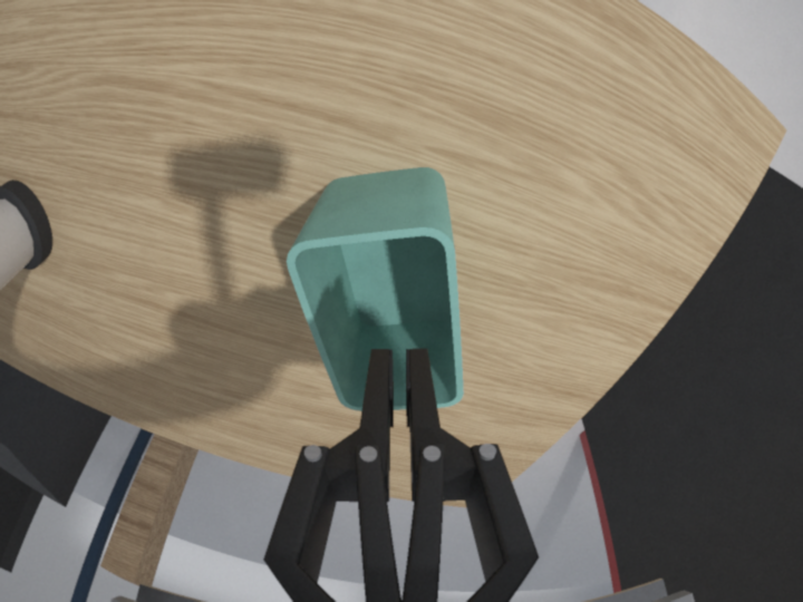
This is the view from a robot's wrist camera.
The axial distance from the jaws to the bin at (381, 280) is 0.13 metres.
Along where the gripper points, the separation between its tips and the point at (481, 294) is 0.13 metres.
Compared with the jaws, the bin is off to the left.
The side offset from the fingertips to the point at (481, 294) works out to 0.06 metres right.
